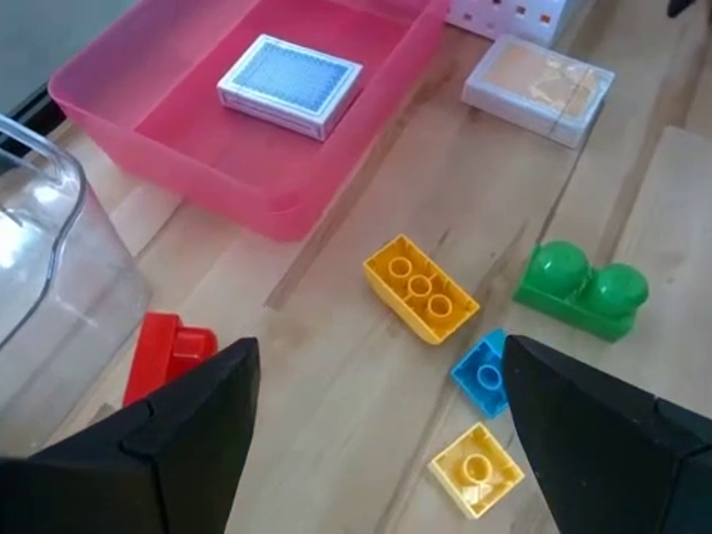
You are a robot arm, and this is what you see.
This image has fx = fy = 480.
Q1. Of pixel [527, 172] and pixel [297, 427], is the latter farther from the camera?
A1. no

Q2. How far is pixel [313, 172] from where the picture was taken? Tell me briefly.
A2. Around 0.273 meters.

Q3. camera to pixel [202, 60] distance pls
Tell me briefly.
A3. 0.397 meters, roughly.

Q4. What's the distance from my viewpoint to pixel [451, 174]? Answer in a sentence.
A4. I'd say 0.339 meters.

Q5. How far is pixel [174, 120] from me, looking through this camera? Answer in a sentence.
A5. I'd say 0.365 meters.

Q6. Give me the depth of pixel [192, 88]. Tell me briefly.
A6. Around 0.381 meters.

